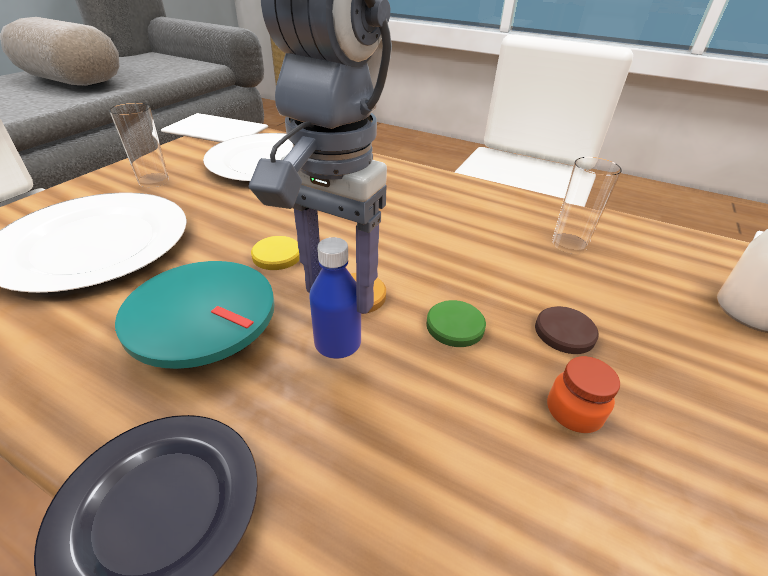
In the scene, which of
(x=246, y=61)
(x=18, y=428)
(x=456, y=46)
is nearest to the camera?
(x=18, y=428)

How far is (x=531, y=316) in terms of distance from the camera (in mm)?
582

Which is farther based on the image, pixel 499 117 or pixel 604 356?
pixel 499 117

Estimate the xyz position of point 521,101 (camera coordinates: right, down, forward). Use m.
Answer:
(0.512, -0.694, 1.595)

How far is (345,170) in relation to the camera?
0.324m

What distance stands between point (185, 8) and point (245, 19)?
20.25 inches

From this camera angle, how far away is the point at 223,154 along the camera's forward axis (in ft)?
3.055

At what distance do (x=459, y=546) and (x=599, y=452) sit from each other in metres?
0.176

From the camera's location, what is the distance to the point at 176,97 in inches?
79.48

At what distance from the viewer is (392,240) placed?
28.21 inches

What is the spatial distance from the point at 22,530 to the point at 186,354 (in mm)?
1013

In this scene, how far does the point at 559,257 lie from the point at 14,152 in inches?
60.78

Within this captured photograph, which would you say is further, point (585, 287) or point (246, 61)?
point (246, 61)

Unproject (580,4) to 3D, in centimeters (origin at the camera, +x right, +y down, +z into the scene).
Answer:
(109.2, -157.5, 238.2)

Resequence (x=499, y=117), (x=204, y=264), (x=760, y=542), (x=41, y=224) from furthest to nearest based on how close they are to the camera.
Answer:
(x=499, y=117) → (x=41, y=224) → (x=204, y=264) → (x=760, y=542)

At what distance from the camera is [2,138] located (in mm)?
1238

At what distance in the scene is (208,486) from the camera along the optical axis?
0.385 meters

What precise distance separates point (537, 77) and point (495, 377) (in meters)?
1.401

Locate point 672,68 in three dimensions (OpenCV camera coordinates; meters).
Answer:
(1.508, -1.147, 2.241)

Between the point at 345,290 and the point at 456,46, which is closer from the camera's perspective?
the point at 345,290

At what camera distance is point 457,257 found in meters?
0.684

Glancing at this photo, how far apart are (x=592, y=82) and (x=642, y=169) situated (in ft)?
5.087

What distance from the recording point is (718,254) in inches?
28.18
